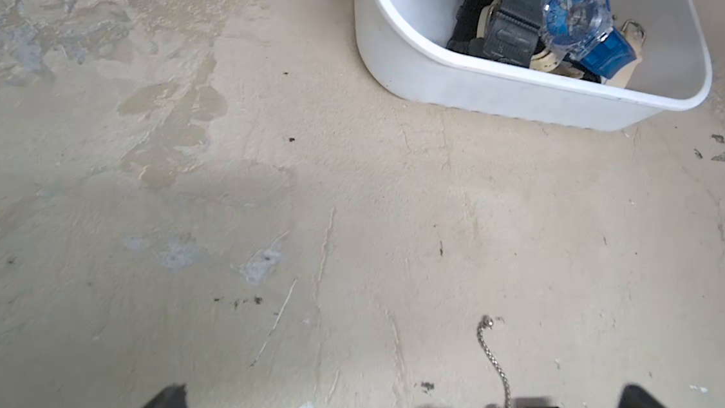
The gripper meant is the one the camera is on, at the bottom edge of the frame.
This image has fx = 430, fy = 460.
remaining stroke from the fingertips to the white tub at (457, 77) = 6.0 inches.
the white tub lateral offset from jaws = Right by 1.1 inches.
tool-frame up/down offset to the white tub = Up by 0.9 inches.
